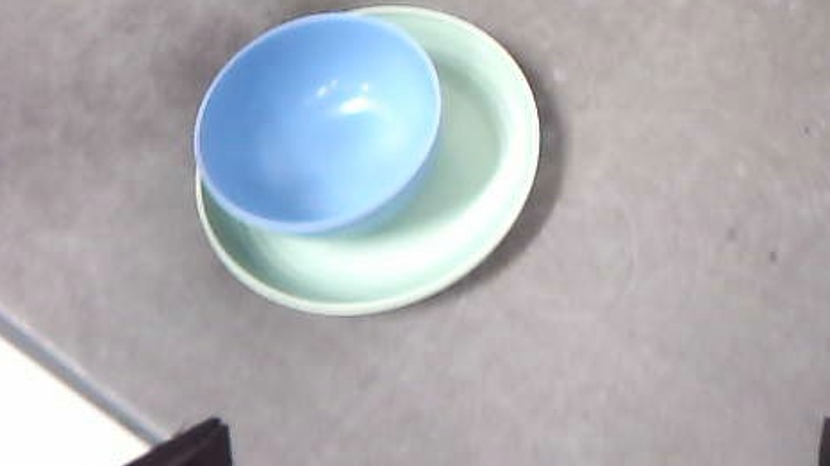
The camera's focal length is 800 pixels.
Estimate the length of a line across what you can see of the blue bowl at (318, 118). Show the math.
Physical size ≈ 13.0 cm
Edge pixels: (197, 124), (438, 124)
Size in the image = 438 - 197 = 241 px
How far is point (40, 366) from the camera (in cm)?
45.8
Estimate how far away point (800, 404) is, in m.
0.401
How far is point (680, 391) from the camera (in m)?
0.409
